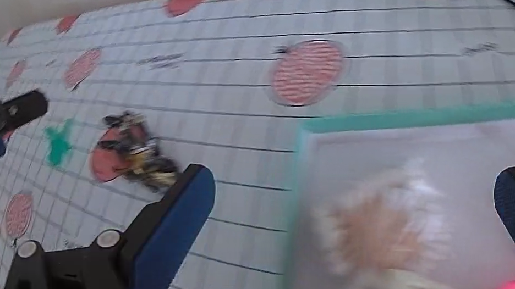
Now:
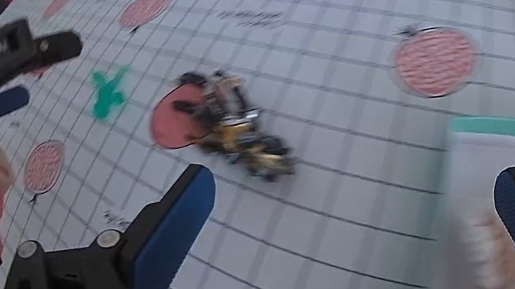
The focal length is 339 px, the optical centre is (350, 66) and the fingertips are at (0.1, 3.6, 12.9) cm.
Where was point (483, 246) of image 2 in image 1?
[330, 236]
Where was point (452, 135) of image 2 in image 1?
[303, 138]
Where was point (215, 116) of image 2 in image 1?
[126, 149]
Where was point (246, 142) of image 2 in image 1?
[147, 165]
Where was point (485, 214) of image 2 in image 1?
[333, 205]
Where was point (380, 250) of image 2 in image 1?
[260, 246]
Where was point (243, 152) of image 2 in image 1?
[146, 174]
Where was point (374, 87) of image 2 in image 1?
[252, 105]
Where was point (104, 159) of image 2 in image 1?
[61, 198]
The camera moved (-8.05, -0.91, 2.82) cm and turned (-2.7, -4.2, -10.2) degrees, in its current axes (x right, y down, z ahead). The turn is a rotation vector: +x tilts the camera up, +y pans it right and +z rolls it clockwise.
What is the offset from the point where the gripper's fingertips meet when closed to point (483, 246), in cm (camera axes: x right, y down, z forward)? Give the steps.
Same point in image 1: (330, 236)
Lens distortion: too large to triangulate
Depth ≈ 14.4 cm
Right of the camera ≈ 6.7 cm
Down from the camera ≈ 9.1 cm
From the fingertips = (right, down, depth) − fingertips = (6.7, 9.1, 14.4) − (0.1, 3.6, 12.9) = (6.6, 5.5, 1.5) cm
Would the fingertips close on that exact spot? no
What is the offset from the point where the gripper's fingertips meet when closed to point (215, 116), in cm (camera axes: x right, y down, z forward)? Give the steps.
Same point in image 1: (126, 149)
Lens distortion: too large to triangulate
Depth ≈ 20.6 cm
Right of the camera ≈ -8.8 cm
Down from the camera ≈ 3.3 cm
From the fingertips = (right, down, depth) − fingertips = (-8.8, 3.3, 20.6) − (0.1, 3.6, 12.9) = (-8.9, -0.3, 7.7) cm
Would the fingertips close on that exact spot? no
